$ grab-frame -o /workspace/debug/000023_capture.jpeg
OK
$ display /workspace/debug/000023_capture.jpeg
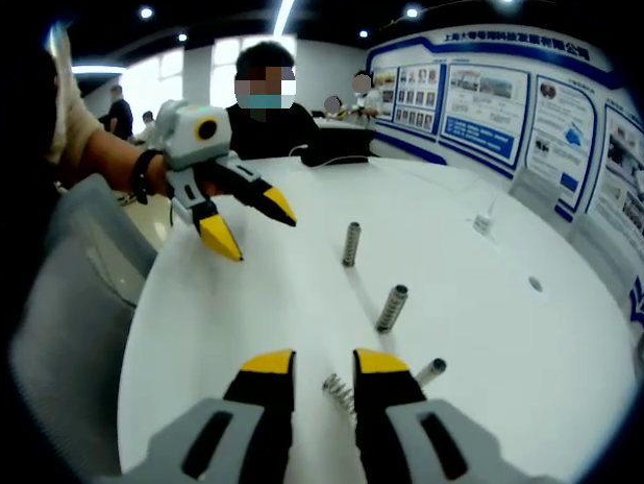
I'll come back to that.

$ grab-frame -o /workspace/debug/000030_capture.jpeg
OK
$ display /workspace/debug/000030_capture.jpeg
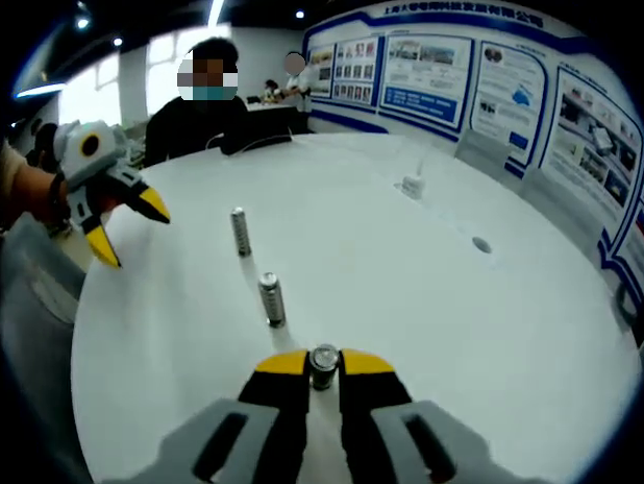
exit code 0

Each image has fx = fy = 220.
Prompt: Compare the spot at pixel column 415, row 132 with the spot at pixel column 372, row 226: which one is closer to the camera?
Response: The spot at pixel column 372, row 226.

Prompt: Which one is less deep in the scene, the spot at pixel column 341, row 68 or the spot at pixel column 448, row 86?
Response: The spot at pixel column 448, row 86 sits closer.

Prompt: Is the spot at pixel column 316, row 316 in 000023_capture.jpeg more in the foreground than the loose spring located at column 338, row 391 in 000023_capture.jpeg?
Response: No.

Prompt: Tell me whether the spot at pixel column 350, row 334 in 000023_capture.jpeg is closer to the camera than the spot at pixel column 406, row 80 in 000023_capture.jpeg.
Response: Yes.

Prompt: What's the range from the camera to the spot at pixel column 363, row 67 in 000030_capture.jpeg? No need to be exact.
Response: Roughly 225 centimetres.

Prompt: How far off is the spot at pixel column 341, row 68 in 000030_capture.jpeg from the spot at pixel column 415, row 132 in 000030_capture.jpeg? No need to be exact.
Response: Around 175 centimetres, point to point.

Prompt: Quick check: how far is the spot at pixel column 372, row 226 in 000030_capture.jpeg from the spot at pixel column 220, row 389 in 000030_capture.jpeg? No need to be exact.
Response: Straight line: 26 centimetres.

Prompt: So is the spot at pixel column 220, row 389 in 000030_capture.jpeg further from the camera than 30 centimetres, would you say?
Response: No.

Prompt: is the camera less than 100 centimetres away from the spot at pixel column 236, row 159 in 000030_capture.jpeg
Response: Yes.

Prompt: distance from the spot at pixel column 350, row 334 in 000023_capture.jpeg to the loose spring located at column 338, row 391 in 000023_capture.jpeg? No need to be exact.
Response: About 6 centimetres apart.

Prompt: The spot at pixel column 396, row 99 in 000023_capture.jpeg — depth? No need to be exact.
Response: The spot at pixel column 396, row 99 in 000023_capture.jpeg sits about 291 centimetres away.

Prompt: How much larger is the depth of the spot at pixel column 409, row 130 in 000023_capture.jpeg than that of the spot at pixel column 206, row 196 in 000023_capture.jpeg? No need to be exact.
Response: The spot at pixel column 409, row 130 in 000023_capture.jpeg sits 264 centimetres further back.

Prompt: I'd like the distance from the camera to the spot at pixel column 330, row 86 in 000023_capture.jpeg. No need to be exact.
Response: The spot at pixel column 330, row 86 in 000023_capture.jpeg sits about 369 centimetres away.

